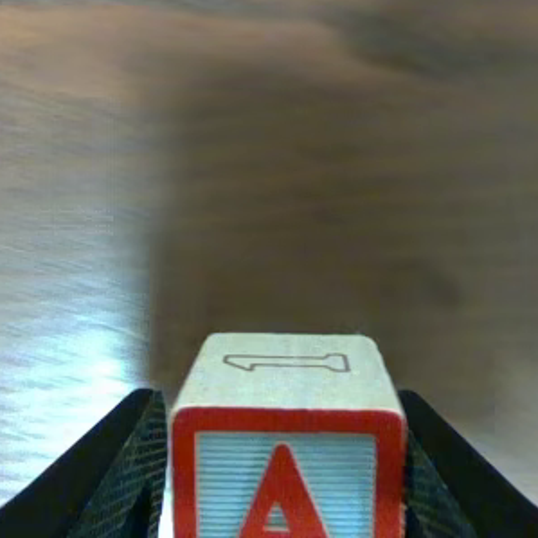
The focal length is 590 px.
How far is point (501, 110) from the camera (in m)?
0.097
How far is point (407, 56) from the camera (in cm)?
9.6
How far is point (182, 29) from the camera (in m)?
0.097
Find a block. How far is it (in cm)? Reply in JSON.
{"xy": [290, 429], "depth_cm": 7.2}
